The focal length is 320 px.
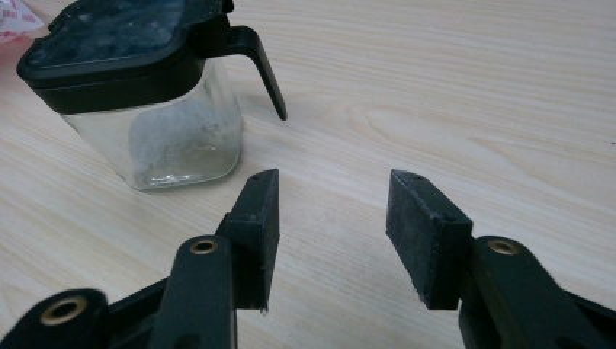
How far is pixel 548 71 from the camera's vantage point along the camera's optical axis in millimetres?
226

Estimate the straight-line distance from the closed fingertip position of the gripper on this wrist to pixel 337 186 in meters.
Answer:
0.07

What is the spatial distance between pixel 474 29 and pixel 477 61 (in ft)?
0.15

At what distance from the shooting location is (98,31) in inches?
5.33

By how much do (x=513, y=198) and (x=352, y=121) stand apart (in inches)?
4.14

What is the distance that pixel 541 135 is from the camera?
0.19m

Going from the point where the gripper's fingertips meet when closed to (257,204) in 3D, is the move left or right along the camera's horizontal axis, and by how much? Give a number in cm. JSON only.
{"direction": "left", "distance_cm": 2.1}

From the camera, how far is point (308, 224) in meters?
0.17

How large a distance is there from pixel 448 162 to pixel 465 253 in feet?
0.42

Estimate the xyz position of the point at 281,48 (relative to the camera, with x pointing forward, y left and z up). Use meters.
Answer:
(0.278, 0.023, 0.110)

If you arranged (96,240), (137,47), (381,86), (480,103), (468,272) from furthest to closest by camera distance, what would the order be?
(381,86) → (480,103) → (96,240) → (137,47) → (468,272)

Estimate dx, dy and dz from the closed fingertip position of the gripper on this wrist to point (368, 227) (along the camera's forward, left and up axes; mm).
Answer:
(55, -23, -22)

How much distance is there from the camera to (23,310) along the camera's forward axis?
0.16 m

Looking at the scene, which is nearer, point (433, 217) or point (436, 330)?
point (433, 217)

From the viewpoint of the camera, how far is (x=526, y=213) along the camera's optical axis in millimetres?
163

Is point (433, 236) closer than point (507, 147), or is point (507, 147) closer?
point (433, 236)

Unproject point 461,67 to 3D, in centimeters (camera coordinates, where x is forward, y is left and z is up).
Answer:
(23.8, -11.7, 8.1)

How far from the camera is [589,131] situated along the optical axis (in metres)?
0.19

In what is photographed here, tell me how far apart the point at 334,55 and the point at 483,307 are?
9.32 inches

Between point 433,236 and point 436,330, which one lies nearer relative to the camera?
point 433,236

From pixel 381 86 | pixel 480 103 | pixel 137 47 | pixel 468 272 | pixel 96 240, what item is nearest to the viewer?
pixel 468 272

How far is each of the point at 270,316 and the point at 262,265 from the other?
0.09 metres

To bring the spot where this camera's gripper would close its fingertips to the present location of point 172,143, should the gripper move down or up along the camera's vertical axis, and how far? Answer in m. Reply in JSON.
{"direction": "up", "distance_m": 0.023}

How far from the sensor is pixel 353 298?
0.481 ft

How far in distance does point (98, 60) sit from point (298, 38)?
0.639 feet

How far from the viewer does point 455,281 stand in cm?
7.2

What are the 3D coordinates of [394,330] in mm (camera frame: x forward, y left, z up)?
(137, -38, -68)
